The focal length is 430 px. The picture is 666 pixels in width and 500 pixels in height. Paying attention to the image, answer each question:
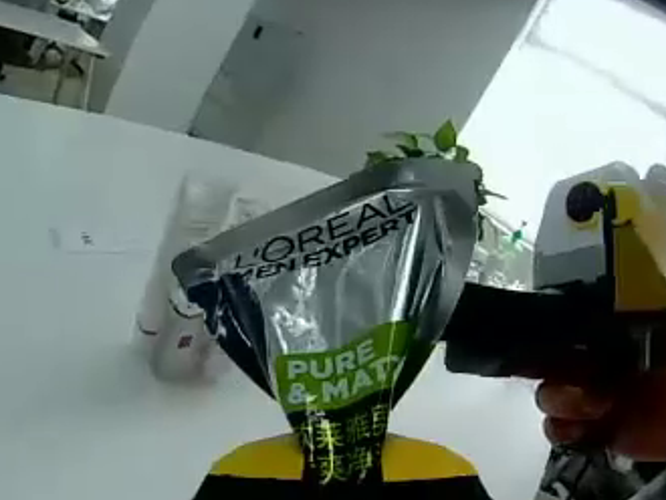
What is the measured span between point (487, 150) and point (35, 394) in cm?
257.8

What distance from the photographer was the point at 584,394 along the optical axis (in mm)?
170

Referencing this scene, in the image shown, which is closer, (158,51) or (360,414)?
(360,414)

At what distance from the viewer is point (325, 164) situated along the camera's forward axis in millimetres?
3005

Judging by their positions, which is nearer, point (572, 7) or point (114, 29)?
point (572, 7)

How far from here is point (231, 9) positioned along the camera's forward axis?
8.090 feet

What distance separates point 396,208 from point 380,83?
2.922 meters

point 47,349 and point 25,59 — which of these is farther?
point 25,59

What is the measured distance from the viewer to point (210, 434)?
0.334 metres

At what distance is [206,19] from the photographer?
240.8cm

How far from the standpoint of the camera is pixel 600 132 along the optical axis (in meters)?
2.064

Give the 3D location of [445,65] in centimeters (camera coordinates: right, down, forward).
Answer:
(73.6, -121.0, 255.2)

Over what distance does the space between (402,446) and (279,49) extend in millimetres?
3515

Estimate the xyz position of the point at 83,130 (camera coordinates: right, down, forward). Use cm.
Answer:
(-53.9, -25.5, 78.3)

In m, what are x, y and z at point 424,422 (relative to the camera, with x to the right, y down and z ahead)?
(0.118, 0.223, 0.510)

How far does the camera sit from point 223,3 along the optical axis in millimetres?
2398

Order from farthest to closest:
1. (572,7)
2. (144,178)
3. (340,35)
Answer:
(340,35)
(572,7)
(144,178)

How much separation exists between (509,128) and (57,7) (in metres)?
4.510

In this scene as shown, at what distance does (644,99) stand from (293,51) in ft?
8.396

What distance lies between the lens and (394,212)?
0.378 feet

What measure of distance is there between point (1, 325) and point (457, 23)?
294.8 centimetres

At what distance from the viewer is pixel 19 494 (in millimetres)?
186

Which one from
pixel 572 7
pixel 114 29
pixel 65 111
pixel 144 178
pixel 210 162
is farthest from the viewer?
pixel 114 29
